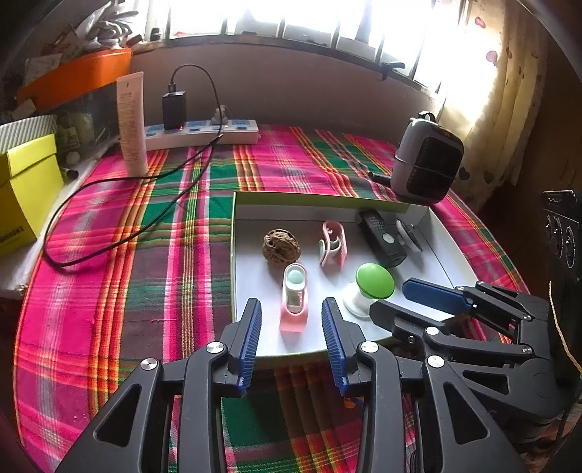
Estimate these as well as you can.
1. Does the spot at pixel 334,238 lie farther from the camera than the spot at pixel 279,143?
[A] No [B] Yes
[A] No
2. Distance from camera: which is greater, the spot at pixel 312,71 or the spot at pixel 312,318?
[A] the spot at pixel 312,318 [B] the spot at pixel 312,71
[B] the spot at pixel 312,71
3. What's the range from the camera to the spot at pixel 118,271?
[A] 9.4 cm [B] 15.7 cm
[B] 15.7 cm
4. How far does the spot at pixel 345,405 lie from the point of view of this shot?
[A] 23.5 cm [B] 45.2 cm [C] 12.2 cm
[C] 12.2 cm
